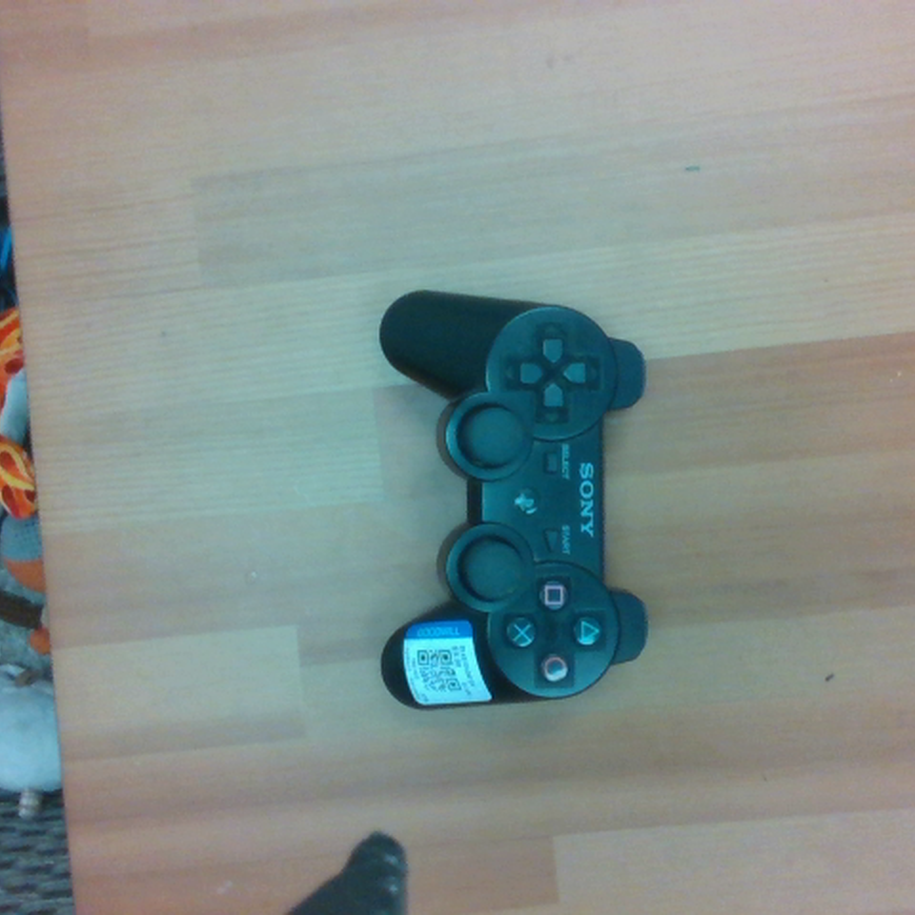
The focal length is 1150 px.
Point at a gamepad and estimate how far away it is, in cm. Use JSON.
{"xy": [532, 628], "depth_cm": 35.3}
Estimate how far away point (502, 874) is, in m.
0.411
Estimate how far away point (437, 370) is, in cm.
37.2
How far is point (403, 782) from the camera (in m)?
0.413
